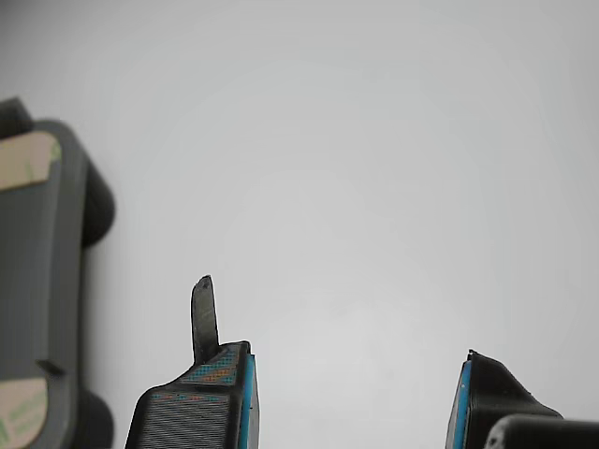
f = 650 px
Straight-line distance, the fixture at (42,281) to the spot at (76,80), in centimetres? They're about 16.3 cm apart.
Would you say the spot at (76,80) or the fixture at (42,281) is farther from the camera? Looks like the spot at (76,80).
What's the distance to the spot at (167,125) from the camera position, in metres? 0.329 m.
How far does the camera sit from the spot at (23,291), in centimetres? 25.7 cm, roughly.
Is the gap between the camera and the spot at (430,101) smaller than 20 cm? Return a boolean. false
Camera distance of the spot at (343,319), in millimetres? Estimated at 278 mm.
